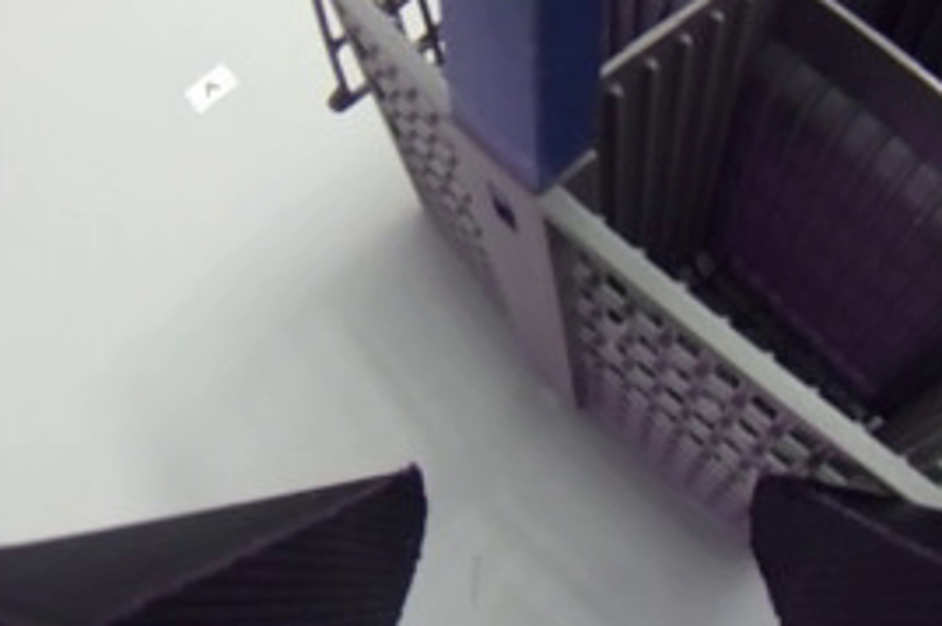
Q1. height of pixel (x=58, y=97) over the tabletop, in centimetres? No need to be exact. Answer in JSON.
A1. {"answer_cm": 0}

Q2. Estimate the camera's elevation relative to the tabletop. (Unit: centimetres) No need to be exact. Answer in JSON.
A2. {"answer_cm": 20}

